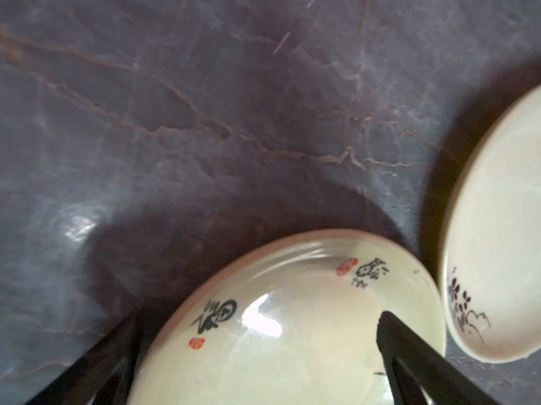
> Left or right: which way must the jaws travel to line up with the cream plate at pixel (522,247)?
Right.
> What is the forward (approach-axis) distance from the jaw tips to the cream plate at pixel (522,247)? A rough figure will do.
5 cm.
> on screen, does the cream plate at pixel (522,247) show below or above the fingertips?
Above.
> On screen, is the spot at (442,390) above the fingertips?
No.
